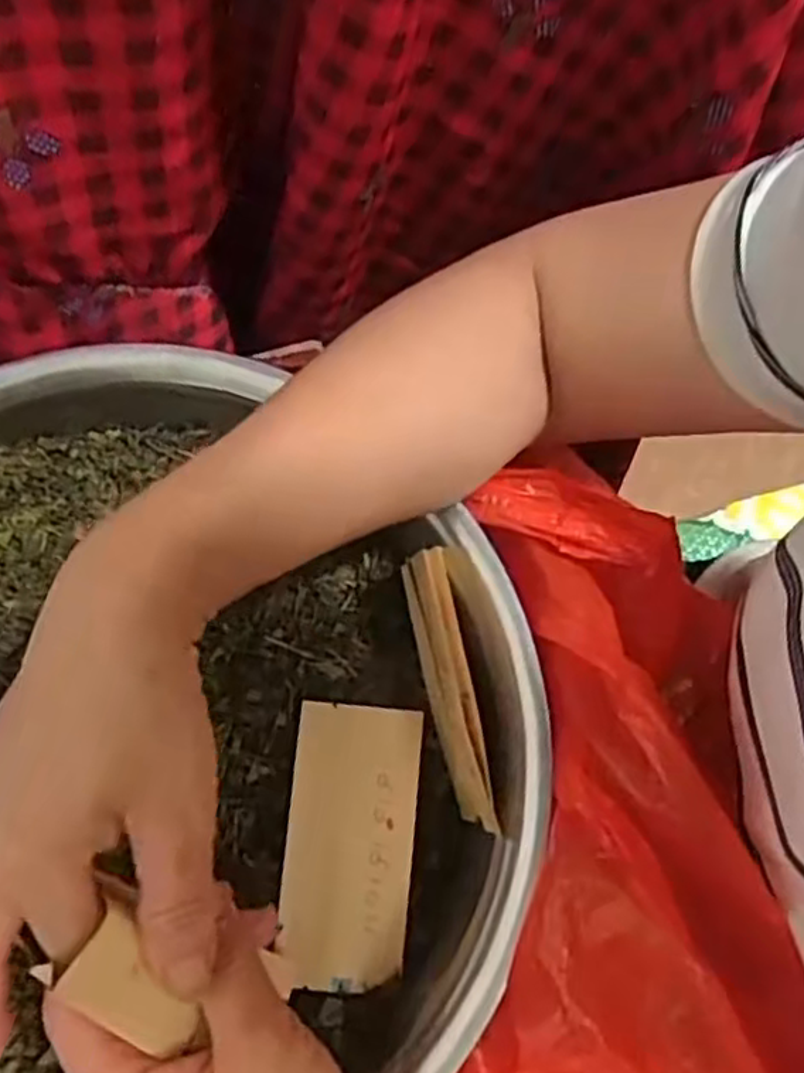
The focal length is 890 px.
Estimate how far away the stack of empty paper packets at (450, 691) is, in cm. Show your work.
Edges: (419, 550), (481, 826)
True size ≈ 11.5 cm
Apparent size = √((481 - 419)² + (826 - 550)²) = 283 px
Depth = focal length · true size / apparent size = 890 · 11.5 / 283 = 36.2 cm
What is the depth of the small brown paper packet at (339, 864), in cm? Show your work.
Edges: (364, 705), (337, 994)
True size ≈ 11.8 cm
Apparent size = √((364 - 337)² + (994 - 705)²) = 290 px
Depth = focal length · true size / apparent size = 890 · 11.8 / 290 = 36.2 cm
